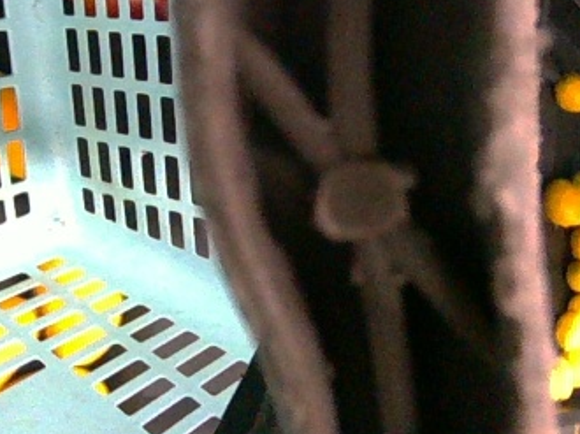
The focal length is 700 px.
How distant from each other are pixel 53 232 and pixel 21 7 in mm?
115

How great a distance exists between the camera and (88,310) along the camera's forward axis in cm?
31.3

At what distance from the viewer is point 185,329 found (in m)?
0.308

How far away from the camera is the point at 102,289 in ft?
1.078

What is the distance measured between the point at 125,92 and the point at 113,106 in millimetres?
11

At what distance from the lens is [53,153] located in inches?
13.70

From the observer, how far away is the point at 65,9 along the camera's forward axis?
12.74 inches

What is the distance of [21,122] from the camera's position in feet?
1.092

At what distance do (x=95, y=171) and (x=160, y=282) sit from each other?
6.6cm

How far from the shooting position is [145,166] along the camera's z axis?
1.113 feet

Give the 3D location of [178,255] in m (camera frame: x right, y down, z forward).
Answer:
(-0.052, 0.018, 0.330)

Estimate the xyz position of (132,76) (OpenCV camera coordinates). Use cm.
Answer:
(-7.1, -6.4, 31.2)

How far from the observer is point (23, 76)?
1.070ft

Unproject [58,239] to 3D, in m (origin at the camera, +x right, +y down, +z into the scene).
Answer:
(-0.119, 0.011, 0.360)

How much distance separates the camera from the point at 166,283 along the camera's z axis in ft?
1.069
